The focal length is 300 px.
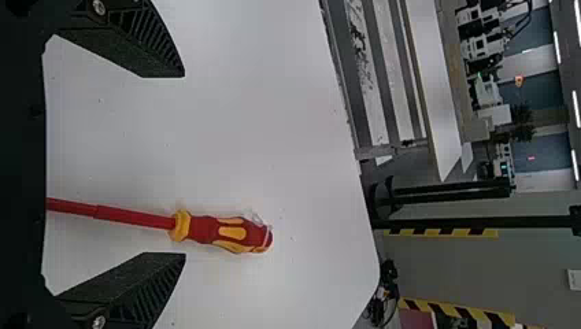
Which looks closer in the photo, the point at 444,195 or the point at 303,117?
the point at 303,117

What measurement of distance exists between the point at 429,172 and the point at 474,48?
5938 millimetres

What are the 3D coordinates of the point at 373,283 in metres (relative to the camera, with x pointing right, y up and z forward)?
(0.140, -0.215, 0.530)

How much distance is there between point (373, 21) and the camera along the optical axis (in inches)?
114.05

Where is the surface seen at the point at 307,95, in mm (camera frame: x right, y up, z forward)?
(18, 100, 437)

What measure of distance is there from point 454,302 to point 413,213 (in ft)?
2.292

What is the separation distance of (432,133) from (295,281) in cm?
88.0

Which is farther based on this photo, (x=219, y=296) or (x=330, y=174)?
(x=330, y=174)

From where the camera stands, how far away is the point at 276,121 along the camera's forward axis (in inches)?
14.73

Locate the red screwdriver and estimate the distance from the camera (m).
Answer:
[218, 230], 0.260 m

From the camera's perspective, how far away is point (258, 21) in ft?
1.219

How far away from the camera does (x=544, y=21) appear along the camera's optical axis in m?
10.496

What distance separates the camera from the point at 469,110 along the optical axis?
6995mm

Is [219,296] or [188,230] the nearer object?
[188,230]

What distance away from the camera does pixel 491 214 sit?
214.6 cm

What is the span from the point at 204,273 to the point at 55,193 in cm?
13.3

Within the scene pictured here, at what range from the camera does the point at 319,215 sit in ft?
1.390

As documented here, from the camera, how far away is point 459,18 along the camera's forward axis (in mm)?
7786
